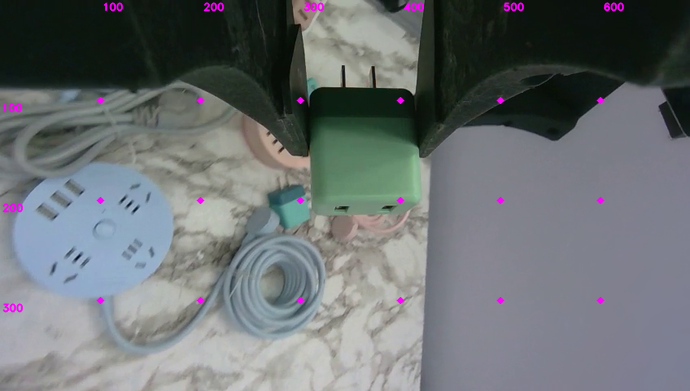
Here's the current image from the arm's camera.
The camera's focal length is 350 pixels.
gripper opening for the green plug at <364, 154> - 3.9 centimetres
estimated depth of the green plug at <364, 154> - 12.5 centimetres
